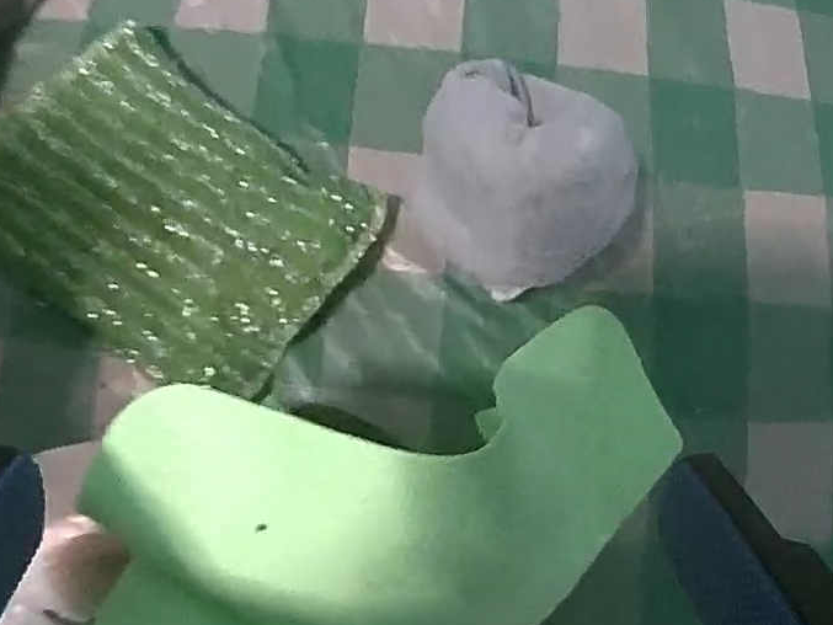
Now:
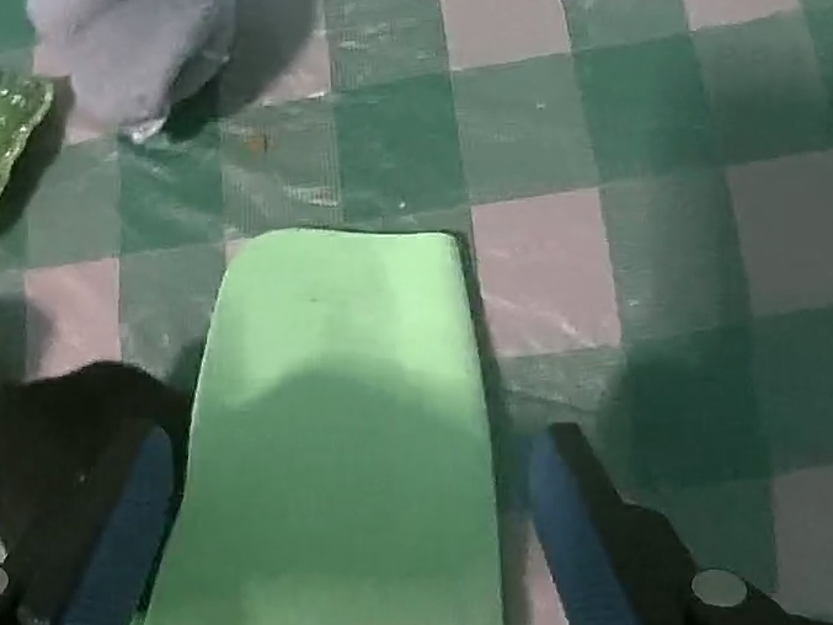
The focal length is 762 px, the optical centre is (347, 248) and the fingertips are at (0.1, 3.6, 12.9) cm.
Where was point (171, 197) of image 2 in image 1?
[497, 355]
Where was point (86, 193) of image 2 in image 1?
[401, 326]
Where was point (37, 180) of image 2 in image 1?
[345, 296]
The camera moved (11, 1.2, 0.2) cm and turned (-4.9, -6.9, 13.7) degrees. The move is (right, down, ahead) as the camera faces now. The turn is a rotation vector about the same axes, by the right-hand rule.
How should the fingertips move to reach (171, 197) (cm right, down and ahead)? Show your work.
Same point in image 1: (497, 355)
Lens distortion: small
Corrected for the turn = (497, 355) rotated by (4.9, 6.9, -13.7) degrees = (607, 242)
Shift in x = 607 - 171 = 436 px
Pixels from centre = 607 - 347 = 260 px
Depth = (focal length × move right - pixels from centre × move ahead) / shift = (762 × 11 - 260 × 0.2) / 436 = (8382 - 52) / 436 = 8330 / 436 = 19.1 cm
Right of the camera = (x - centre x) × depth / focal length = (171 - 347) × 19.1 / 762 = -4.4 cm
Down from the camera = (y - centre y) × depth / focal length = (197 - 248) × 19.1 / 762 = -1.3 cm
From the fingertips = (right, down, depth) - fingertips = (-4.4, -1.3, 19.1) - (0.1, 3.6, 12.9) = (-4.5, -4.9, 6.2) cm
Would closing now pinch that exact spot? no
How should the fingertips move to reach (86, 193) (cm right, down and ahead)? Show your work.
Same point in image 1: (401, 326)
Lens distortion: small
Corrected for the turn = (401, 326) rotated by (4.9, 6.9, -13.7) degrees = (503, 236)
Shift in x = 503 - 86 = 417 px
Pixels from centre = 503 - 347 = 156 px
Depth = (focal length × move right - pixels from centre × move ahead) / shift = (762 × 11 - 156 × 0.2) / 417 = (8382 - 31.2) / 417 = 8350.8 / 417 = 20.0 cm
Right of the camera ≈ -7.2 cm
Down from the camera ≈ -1.5 cm
From the fingertips = (right, down, depth) - fingertips = (-7.2, -1.5, 20.0) - (0.1, 3.6, 12.9) = (-7.3, -5.1, 7.1) cm
Would closing now pinch that exact spot? no
